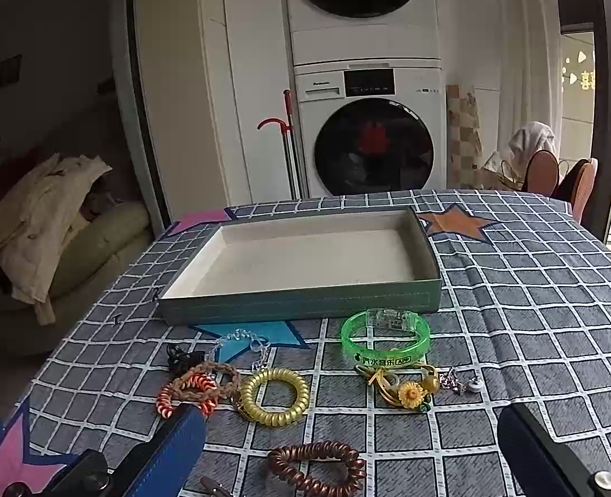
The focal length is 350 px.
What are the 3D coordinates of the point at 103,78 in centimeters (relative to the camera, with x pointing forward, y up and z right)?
(185.7, 119.9, -138.2)

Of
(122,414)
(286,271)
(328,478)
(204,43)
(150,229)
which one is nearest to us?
(328,478)

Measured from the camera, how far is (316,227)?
0.511 metres

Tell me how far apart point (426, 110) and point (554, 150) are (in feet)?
1.803

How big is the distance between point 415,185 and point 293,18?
89.1 centimetres

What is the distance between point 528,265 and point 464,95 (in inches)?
48.85

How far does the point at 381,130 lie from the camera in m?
1.354

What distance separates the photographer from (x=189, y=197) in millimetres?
1271

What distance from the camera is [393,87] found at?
127.3 centimetres

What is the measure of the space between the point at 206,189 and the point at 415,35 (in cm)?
101.3

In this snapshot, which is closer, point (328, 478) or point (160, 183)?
point (328, 478)

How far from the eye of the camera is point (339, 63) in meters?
1.259

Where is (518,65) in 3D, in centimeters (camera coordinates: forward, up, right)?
(99.9, 73.6, 75.3)

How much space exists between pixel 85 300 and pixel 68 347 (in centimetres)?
83.6

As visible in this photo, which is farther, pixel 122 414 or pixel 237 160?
pixel 237 160

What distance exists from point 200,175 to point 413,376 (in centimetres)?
115.3

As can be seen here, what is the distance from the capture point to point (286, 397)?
0.247 meters

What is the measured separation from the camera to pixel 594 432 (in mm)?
153

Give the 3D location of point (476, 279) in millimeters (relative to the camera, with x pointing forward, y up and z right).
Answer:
(347, -30, 186)

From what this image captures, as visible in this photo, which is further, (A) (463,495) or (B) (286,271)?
(B) (286,271)

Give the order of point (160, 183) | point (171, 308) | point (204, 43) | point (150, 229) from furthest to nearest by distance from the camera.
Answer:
point (150, 229) > point (160, 183) > point (204, 43) > point (171, 308)

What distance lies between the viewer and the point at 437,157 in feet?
4.513

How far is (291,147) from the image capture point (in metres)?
1.243
